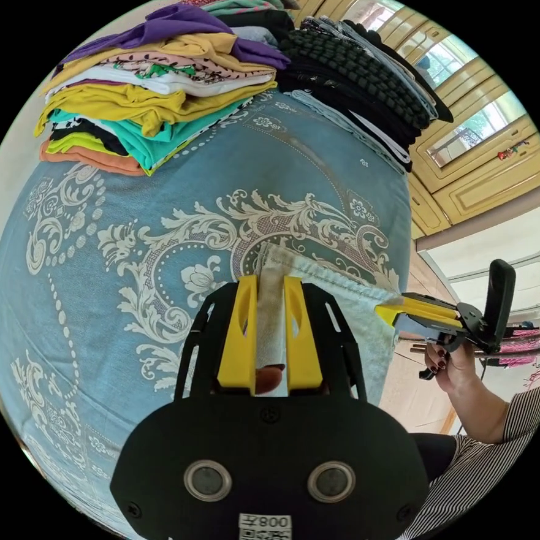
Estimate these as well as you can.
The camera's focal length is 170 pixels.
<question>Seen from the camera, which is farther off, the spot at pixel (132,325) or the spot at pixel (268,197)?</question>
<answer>The spot at pixel (268,197).</answer>
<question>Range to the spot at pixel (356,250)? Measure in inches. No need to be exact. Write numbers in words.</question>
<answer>Twelve inches.</answer>
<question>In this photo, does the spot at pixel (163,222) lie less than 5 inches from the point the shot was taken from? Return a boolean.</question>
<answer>False</answer>
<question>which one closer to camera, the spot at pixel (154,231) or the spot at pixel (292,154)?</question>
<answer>The spot at pixel (154,231).</answer>
